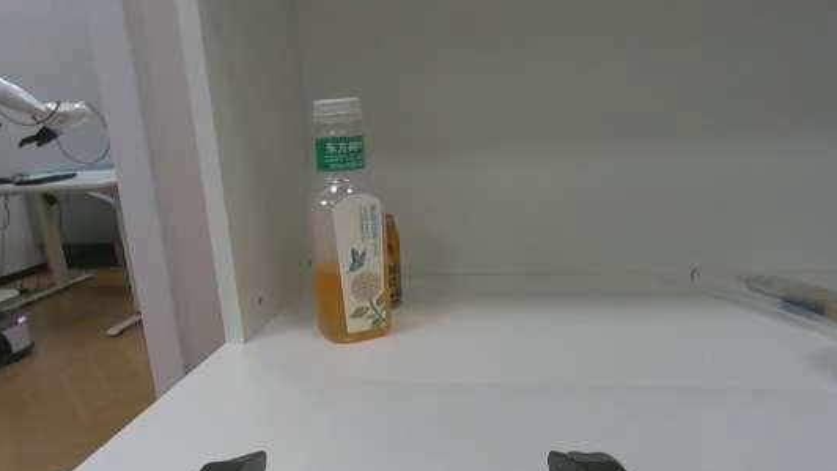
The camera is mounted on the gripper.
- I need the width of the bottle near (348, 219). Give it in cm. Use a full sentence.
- The width across the bottle near (348, 219) works out to 6.1 cm.
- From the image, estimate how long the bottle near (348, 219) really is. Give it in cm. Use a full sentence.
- A ruler laid along the bottle near (348, 219) would read about 20.0 cm.
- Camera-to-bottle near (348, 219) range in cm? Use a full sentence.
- The estimated depth of the bottle near (348, 219) from the camera is 51.1 cm.
